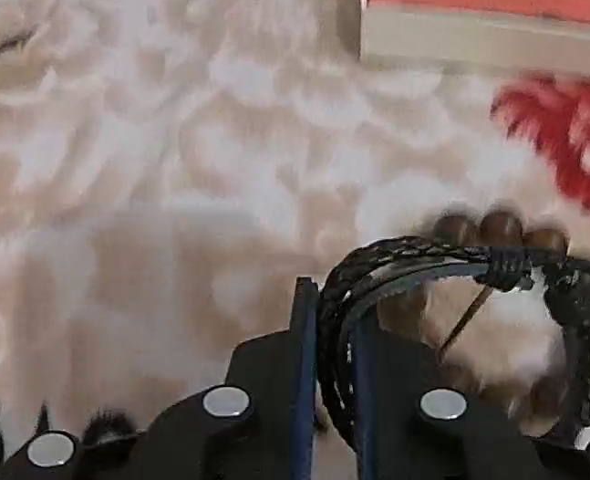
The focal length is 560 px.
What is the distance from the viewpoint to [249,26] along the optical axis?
31.8cm

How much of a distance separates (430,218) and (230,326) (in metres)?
0.094

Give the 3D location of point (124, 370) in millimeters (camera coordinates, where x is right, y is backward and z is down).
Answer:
(-61, -194, 48)

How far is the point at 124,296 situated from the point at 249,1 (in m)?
0.217

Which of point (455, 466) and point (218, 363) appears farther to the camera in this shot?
point (218, 363)

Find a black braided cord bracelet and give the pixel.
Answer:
(450,267)

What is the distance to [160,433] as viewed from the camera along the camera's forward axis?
0.237 feet

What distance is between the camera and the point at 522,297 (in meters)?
0.209

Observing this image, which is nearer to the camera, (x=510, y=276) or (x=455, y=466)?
(x=455, y=466)

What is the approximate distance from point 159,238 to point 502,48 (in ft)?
0.663

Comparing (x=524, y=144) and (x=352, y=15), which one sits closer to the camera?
(x=524, y=144)

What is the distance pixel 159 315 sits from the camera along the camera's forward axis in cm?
20.8

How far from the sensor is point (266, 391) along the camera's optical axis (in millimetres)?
84

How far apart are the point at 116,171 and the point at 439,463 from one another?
216 millimetres

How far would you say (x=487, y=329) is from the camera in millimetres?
203

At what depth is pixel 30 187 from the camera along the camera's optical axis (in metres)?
0.247

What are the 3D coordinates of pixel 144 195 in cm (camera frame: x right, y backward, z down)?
(-6.6, -24.1, -1.8)

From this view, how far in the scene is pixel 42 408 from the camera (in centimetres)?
18.5
